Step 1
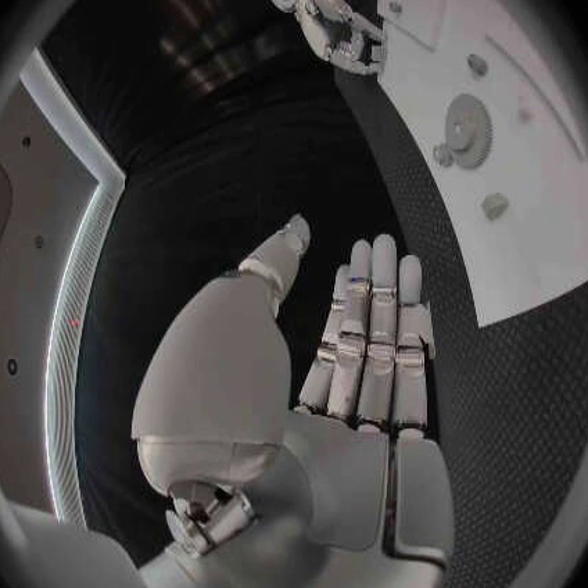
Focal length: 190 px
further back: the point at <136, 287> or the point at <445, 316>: point at <136, 287>
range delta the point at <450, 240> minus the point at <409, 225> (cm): -10
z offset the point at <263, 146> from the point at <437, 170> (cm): 74
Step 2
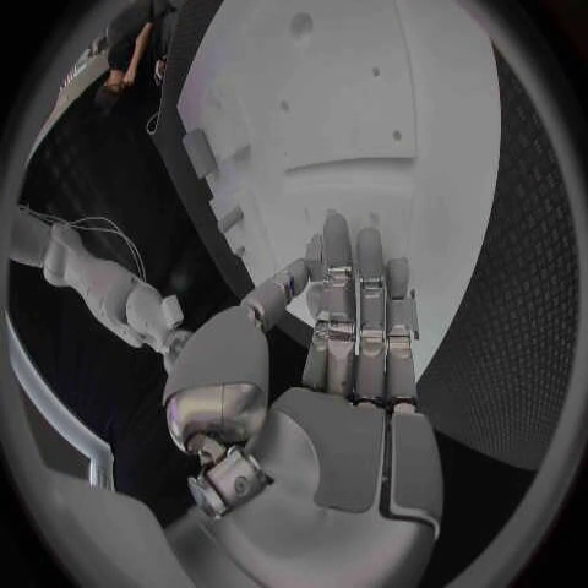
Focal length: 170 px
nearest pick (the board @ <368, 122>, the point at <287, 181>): board @ <368, 122>
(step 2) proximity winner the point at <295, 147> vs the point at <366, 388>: point at <366, 388>
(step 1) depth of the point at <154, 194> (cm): 99
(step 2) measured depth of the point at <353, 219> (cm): 12
